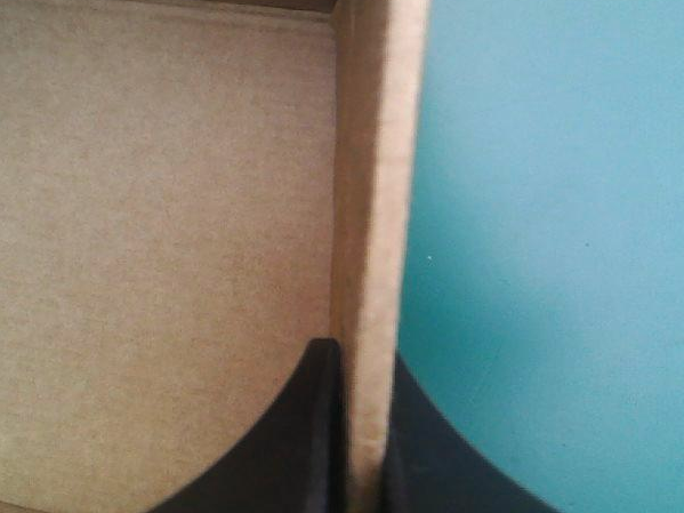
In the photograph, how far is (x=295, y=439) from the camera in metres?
0.08

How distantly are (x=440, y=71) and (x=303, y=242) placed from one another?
0.07 metres

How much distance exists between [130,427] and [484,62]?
16.1cm

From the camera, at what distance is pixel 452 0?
0.17m

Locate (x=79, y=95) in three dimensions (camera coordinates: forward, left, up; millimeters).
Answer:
(172, 80, 49)

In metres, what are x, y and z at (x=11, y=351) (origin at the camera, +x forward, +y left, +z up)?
(0.186, 0.107, -0.030)

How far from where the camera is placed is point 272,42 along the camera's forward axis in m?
0.16

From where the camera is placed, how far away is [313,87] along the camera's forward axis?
0.540ft

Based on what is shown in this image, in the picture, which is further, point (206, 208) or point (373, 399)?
point (206, 208)

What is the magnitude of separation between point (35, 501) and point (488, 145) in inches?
7.35

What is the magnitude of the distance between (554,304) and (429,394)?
0.05m

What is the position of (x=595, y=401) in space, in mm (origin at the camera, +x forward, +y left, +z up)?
(177, -78, -45)

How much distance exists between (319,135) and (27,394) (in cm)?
12.6

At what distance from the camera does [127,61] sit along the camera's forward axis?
0.17 metres

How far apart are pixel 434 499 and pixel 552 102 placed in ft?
0.46

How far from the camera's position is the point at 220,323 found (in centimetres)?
17.9

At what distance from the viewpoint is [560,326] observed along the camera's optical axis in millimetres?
177

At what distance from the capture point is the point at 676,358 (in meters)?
0.17

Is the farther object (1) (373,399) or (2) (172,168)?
(2) (172,168)

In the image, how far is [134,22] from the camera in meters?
0.17
